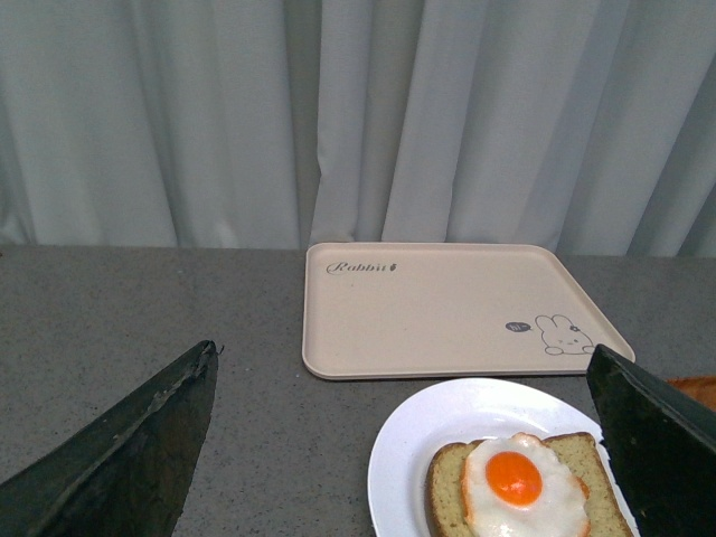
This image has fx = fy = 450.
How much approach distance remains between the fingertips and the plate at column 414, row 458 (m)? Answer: Approximately 0.164 metres
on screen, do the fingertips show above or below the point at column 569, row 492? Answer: Above
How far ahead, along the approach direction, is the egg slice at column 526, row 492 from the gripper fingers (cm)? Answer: Approximately 11.4 centimetres
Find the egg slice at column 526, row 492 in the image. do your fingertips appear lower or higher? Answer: Higher
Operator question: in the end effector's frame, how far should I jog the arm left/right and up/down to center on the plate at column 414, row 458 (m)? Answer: Right by 0.037 metres, down by 0.248 metres
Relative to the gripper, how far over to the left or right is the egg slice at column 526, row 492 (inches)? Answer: Right by 4.3 inches
